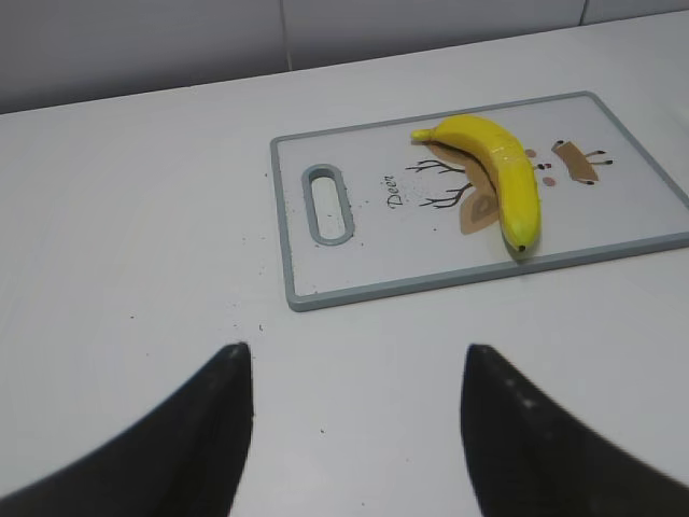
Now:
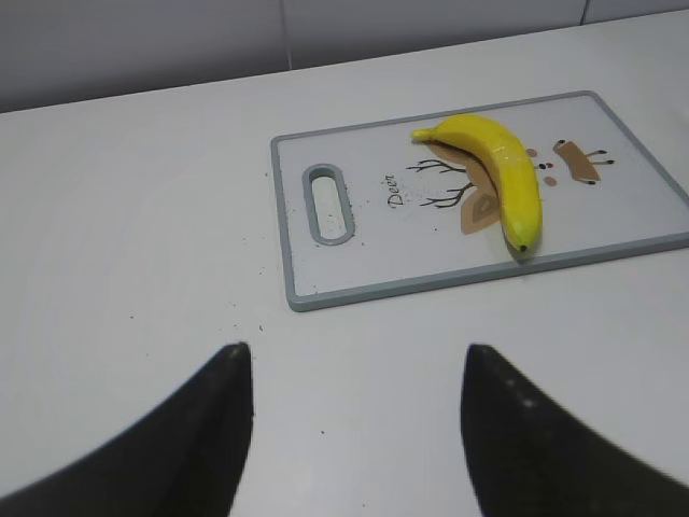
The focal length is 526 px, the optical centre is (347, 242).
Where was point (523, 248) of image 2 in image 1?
[522, 248]
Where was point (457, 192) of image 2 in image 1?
[456, 192]
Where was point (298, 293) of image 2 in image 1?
[298, 293]
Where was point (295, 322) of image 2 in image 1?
[295, 322]
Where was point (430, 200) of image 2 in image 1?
[429, 201]
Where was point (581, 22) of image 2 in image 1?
[580, 22]
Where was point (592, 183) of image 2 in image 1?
[591, 183]
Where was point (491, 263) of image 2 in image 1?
[490, 263]
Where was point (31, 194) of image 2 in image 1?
[32, 194]
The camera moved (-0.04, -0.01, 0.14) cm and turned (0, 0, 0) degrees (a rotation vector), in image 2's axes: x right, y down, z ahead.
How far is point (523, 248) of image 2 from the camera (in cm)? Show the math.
In image 1: (522, 248)
Lens distortion: small
Corrected for the turn = (522, 248) rotated by (0, 0, 0) degrees = (522, 248)
Disparity in x = 522 − 523 = -1 px, too small to triangulate
Depth by eye ≈ 42.4 cm
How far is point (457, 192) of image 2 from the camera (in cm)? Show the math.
In image 1: (456, 192)
Lens distortion: small
Corrected for the turn = (456, 192) rotated by (0, 0, 0) degrees = (456, 192)
Disparity in x = 456 − 457 = -1 px, too small to triangulate
Depth by eye ≈ 49.6 cm
